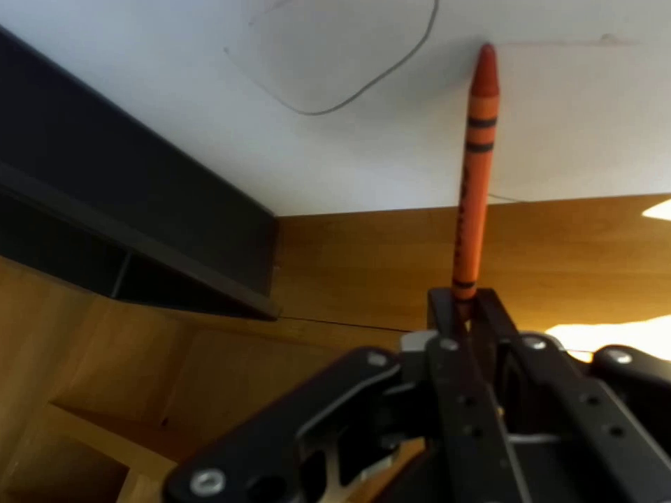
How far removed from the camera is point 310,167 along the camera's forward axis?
0.20 meters

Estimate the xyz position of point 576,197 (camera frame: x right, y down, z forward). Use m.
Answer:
(0.081, -0.018, 0.167)

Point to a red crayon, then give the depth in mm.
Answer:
[476,175], 131 mm

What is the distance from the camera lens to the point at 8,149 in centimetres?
16.8

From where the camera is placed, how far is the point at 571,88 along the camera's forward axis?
125 mm

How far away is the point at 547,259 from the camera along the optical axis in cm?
21.6

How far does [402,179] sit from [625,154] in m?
0.08

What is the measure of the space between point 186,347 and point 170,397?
6.3 centimetres

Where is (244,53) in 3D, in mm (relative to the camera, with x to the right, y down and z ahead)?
(-26, -58, 152)

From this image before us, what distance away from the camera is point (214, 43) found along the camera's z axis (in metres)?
0.15

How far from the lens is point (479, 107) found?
0.12 meters

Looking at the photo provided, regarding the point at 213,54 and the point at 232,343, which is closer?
the point at 213,54

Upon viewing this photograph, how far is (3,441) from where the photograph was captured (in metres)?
0.60

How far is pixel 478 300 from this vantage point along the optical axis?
154 mm

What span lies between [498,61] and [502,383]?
3.20 inches

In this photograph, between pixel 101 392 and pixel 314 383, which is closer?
pixel 314 383

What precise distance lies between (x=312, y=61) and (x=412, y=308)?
23.4cm

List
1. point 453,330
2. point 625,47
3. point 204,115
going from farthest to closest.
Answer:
point 204,115 > point 453,330 > point 625,47
